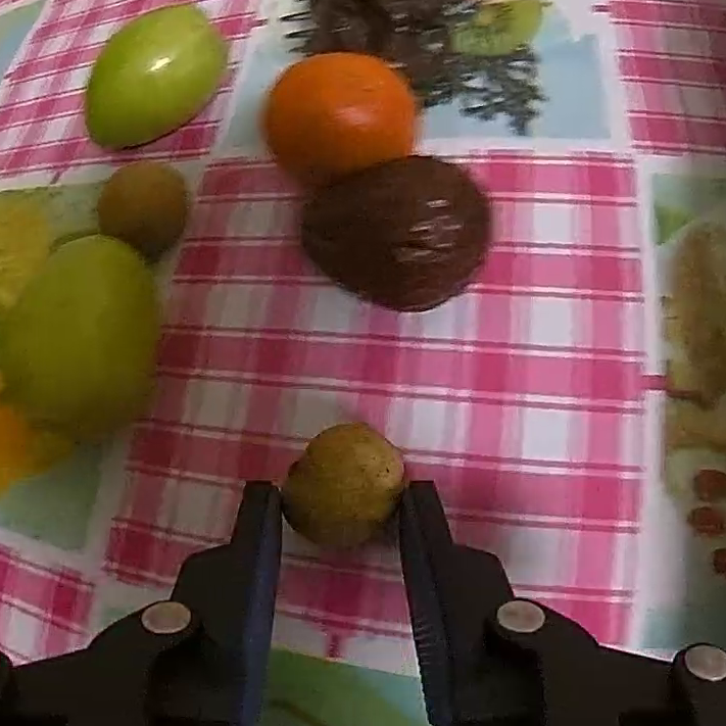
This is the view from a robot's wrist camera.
the orange at pixel (338, 114) breadth - 36mm
depth to the orange at pixel (338, 114) - 134mm
